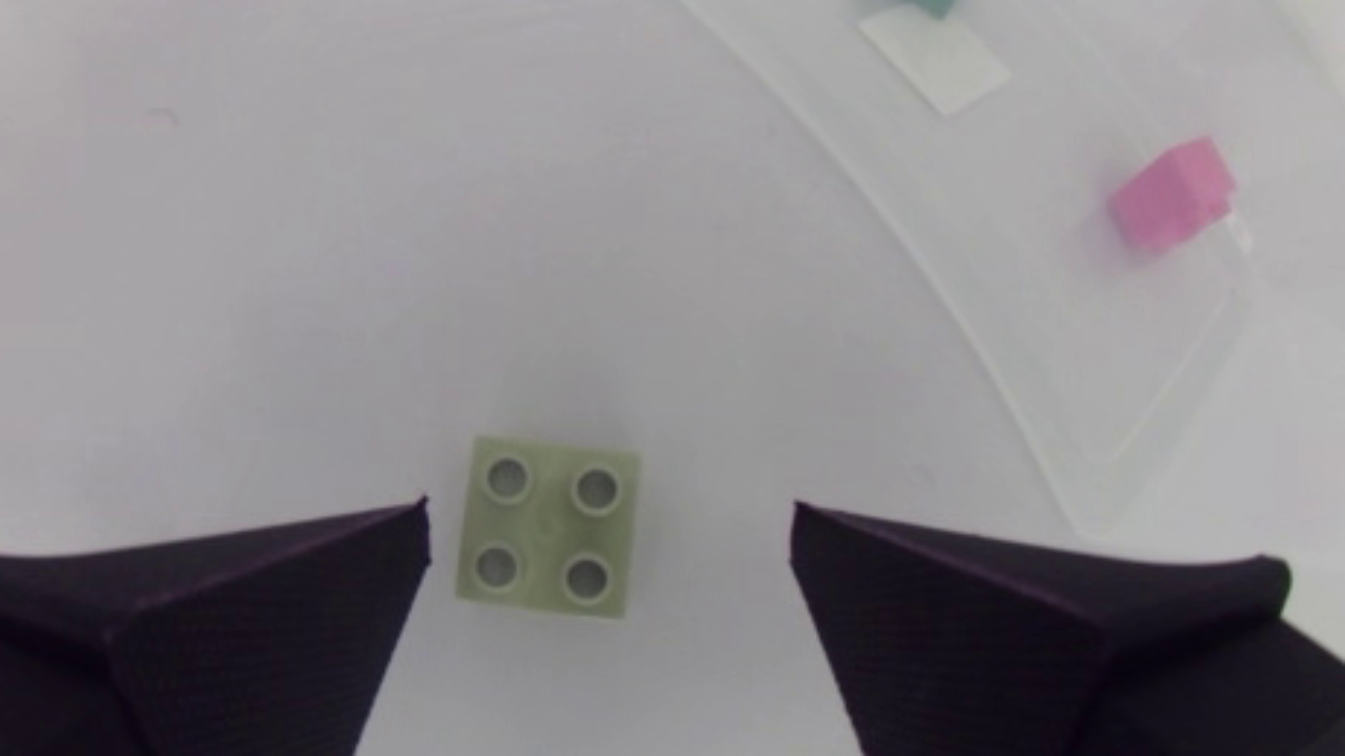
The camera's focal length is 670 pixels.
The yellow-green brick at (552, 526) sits 11.4 cm from the camera.
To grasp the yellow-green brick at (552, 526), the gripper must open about 3.0 cm.
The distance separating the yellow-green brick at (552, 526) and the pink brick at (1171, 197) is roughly 18.4 cm.
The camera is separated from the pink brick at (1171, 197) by 13.5 cm.
